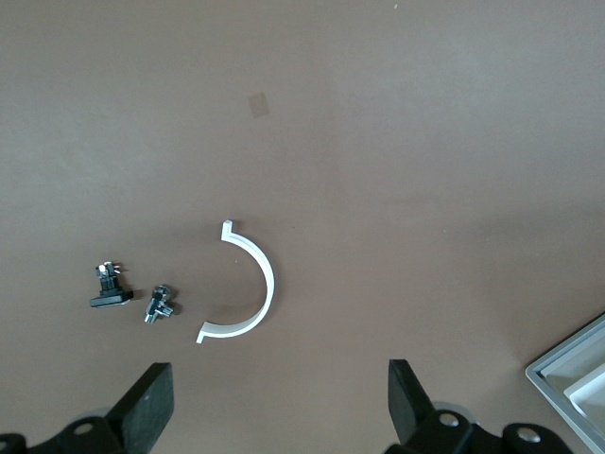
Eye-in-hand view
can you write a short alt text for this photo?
a white curved piece and two small dark parts lie on a plain brownish-grey surface, with black gripper fingers at the bottom edge.

Let me know the depth of point (x=236, y=337).
~57.2 cm

Compute the depth of point (x=428, y=33) in camera coordinates.
~46.4 cm

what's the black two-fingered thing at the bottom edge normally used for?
gripping and picking things up

Guess how far the point at (x=577, y=378) is from the lens.
~51.8 cm

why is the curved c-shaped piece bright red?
it isn't red, it's white

What is the distance between point (x=428, y=33) and the point at (x=577, y=378), measured point to point?
~52.0 cm

